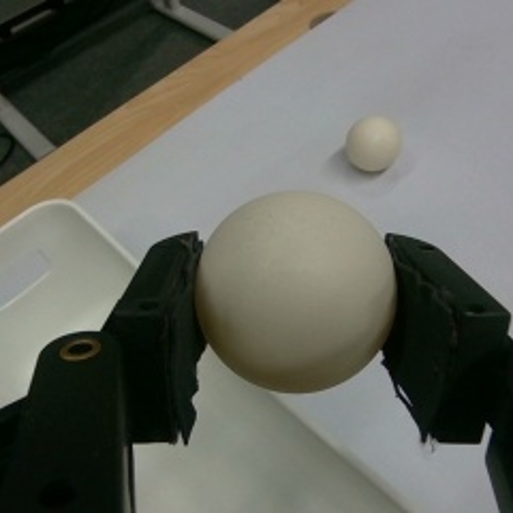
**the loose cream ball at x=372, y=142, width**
Around 3.9 centimeters, I'd say.

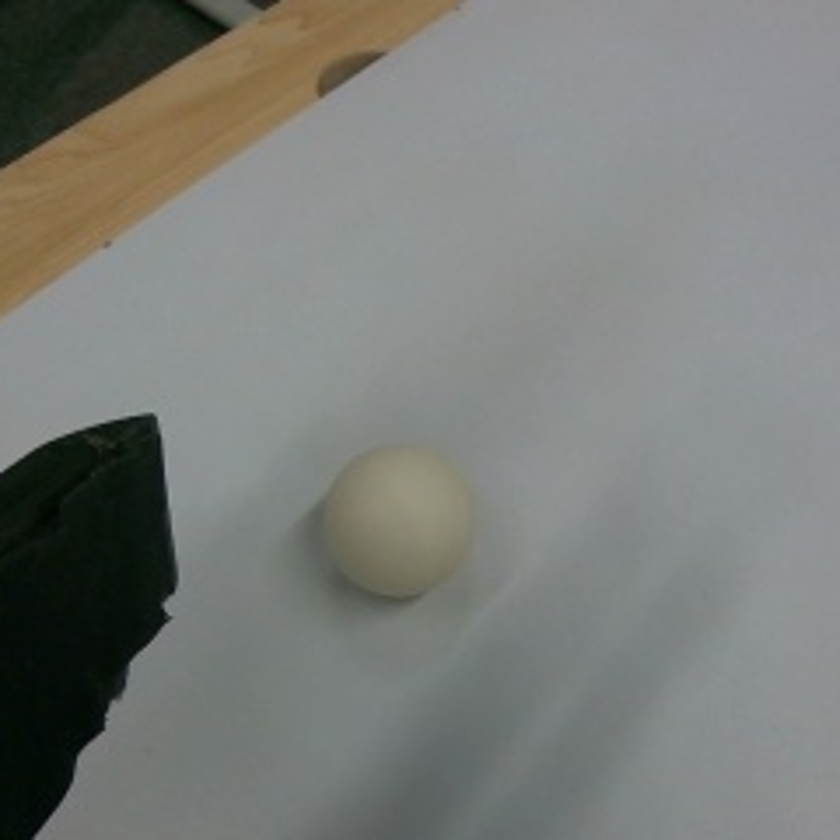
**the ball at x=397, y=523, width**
Around 4.0 centimeters, I'd say.

